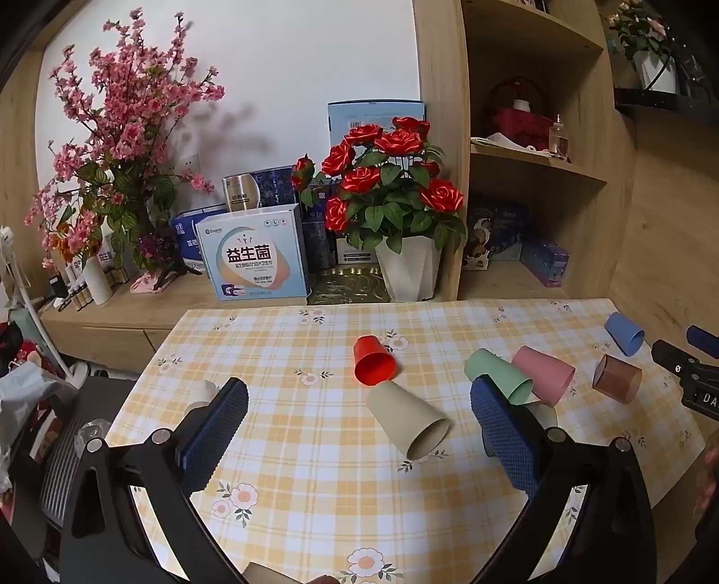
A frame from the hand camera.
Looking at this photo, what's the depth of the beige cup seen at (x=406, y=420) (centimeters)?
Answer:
Roughly 30.6 centimeters.
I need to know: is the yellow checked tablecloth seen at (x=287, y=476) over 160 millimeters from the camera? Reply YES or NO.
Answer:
YES.
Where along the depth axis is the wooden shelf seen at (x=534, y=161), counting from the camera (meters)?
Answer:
Roughly 0.434 meters.
